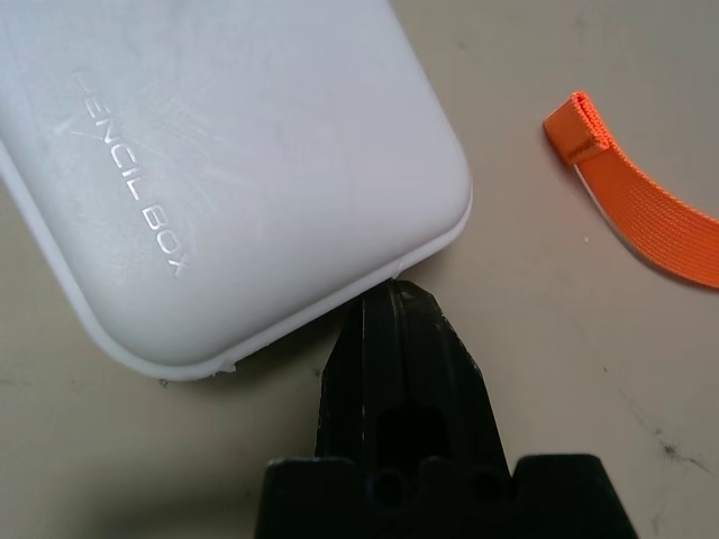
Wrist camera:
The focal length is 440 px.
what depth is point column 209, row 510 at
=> 12 cm
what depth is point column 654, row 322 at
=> 16 cm
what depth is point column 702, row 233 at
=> 16 cm
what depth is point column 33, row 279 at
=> 12 cm
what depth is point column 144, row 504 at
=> 12 cm
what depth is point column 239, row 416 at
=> 13 cm
